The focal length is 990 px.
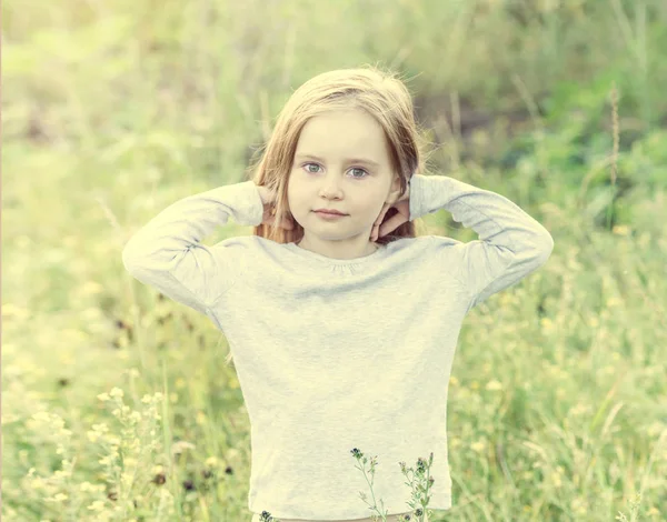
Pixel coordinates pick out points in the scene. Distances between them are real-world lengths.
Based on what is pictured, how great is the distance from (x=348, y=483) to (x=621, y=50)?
4.44 metres

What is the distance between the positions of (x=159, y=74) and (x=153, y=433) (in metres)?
4.26

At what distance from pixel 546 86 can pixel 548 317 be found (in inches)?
103

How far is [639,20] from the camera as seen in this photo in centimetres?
483

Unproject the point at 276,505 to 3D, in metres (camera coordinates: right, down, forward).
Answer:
(-0.12, 0.51, 2.05)

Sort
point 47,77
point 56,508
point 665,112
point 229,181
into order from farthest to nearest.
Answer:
point 47,77, point 665,112, point 229,181, point 56,508

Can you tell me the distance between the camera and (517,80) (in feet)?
11.3

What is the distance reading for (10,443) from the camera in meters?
2.97

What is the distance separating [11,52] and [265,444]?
4529 mm

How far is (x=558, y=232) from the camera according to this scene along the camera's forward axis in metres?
4.18

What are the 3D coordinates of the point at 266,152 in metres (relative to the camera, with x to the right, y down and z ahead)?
(-0.15, -0.25, 2.25)

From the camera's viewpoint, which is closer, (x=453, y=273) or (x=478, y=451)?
(x=453, y=273)

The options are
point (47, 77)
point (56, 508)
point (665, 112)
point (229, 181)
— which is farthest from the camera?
point (47, 77)

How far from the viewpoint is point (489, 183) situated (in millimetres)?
4770

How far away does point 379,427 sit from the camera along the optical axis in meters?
2.05

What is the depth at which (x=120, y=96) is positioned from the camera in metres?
6.41

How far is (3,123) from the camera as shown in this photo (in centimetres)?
577

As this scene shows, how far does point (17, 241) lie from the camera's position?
16.2ft

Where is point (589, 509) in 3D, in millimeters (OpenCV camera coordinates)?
(669, 649, 2582)

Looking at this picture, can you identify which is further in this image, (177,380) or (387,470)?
(177,380)

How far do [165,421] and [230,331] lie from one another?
48cm

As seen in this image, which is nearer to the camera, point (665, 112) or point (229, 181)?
point (229, 181)

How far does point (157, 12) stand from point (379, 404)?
536 centimetres
